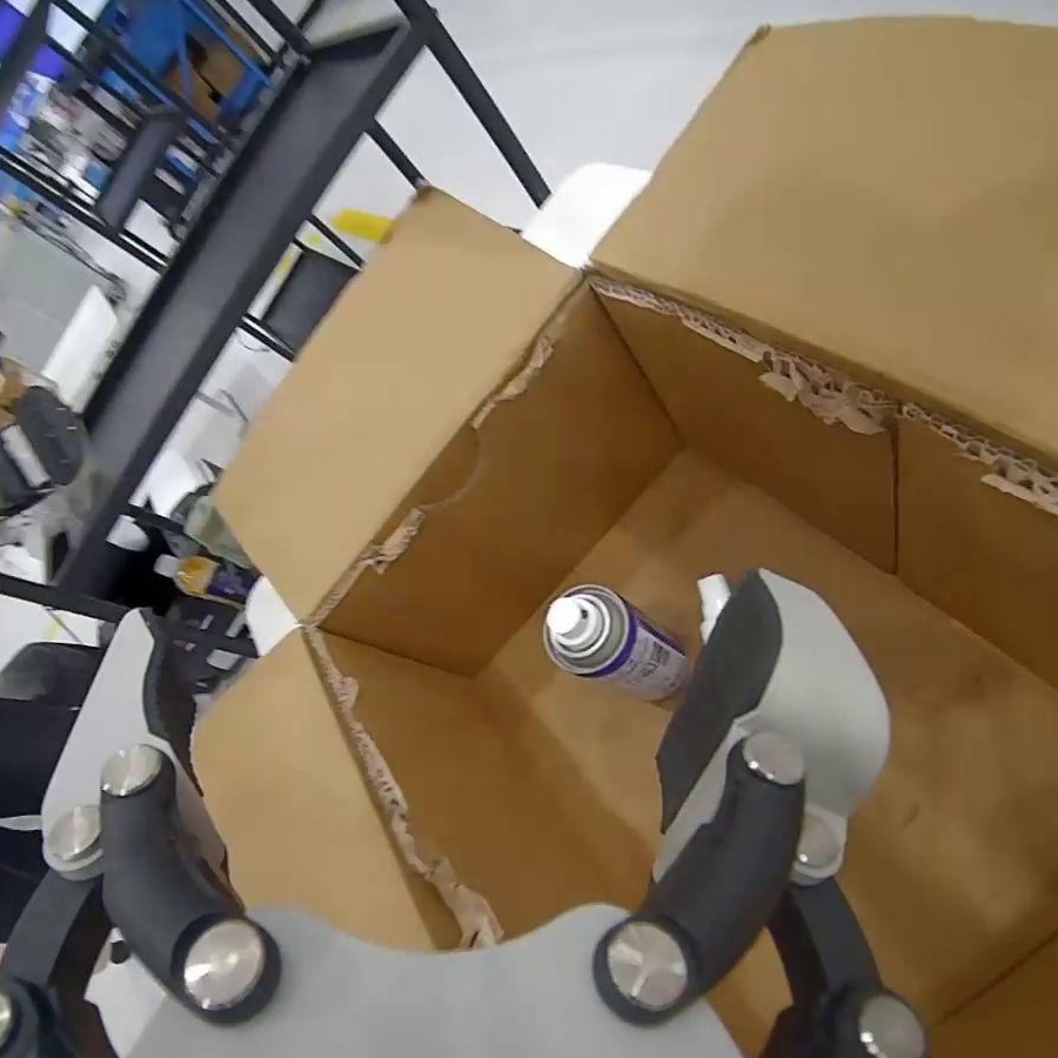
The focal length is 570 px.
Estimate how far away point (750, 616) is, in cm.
9.0
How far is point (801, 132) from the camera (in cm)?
20.4
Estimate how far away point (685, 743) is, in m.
0.09
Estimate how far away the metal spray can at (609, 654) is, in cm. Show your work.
Actual size ≈ 3.9 cm
Endpoints: (593, 680), (638, 610)
Size in pixels = √((638 − 593)² + (680 − 610)²) = 83 px
Distance from the camera = focal length × actual size ÷ size in pixels = 570 × 3.9 ÷ 83 = 26.8 cm
